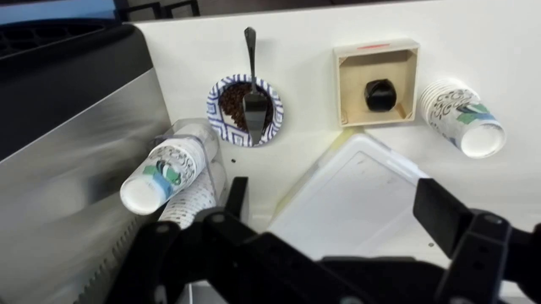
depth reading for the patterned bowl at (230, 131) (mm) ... 690
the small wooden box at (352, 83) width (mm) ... 143
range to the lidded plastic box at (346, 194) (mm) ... 602
